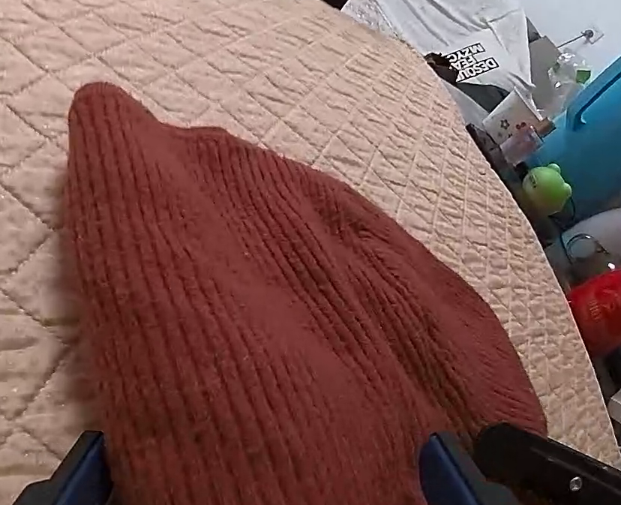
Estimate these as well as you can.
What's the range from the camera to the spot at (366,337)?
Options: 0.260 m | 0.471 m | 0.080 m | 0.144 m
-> 0.144 m
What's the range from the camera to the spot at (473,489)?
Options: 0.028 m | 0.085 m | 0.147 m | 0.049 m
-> 0.085 m
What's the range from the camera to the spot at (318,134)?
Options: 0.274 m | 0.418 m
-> 0.274 m
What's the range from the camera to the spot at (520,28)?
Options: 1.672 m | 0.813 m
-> 1.672 m
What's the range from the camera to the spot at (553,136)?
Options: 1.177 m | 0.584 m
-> 0.584 m
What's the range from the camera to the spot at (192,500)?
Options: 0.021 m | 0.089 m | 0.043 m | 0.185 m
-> 0.089 m
